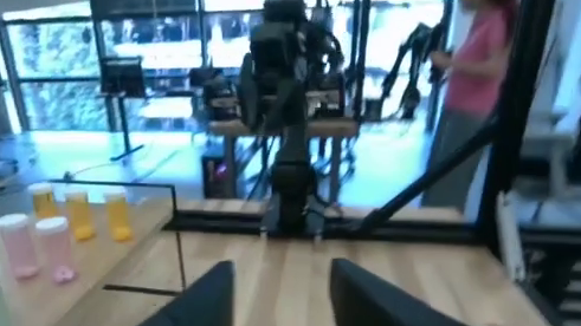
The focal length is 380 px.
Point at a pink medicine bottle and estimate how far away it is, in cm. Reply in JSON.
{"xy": [53, 232], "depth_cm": 34.7}
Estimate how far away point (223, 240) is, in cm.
77.7
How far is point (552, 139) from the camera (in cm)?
199.4
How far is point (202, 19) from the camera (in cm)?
412.8
